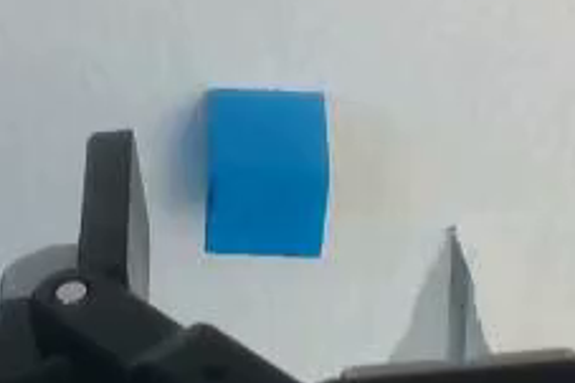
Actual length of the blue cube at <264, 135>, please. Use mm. 67
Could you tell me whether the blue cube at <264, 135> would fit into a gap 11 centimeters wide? Yep
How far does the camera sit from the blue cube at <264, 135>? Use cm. 62
